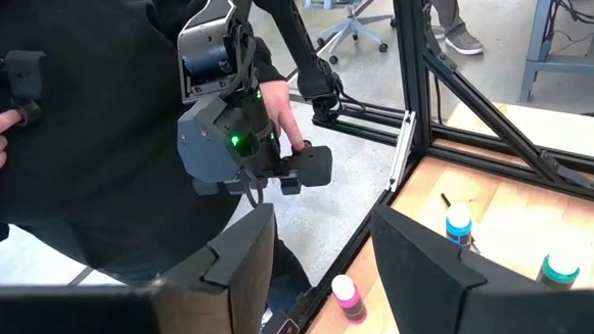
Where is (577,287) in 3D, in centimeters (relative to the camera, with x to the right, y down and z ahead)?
(36.7, 15.8, 43.6)

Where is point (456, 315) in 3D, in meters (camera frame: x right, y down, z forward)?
(0.030, 0.027, 0.062)

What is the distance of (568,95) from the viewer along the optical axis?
1.66 m

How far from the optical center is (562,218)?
0.50 meters

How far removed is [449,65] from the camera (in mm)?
507

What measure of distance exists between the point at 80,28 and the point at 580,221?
725mm

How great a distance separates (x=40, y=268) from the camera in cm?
207.6

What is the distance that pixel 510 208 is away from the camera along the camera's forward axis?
0.54 metres

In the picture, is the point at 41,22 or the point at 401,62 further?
the point at 401,62

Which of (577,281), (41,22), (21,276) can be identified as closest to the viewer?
(41,22)

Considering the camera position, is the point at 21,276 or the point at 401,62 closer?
the point at 401,62

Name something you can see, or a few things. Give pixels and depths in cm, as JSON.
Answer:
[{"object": "person", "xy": [72, 134], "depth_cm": 39.7}]

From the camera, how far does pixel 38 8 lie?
1.192 feet

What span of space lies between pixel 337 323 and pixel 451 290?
48.8 centimetres

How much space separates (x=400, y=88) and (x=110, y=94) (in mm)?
2074

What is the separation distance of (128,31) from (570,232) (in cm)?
67.4

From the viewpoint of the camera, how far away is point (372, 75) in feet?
7.96

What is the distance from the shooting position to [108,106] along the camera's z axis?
16.37 inches
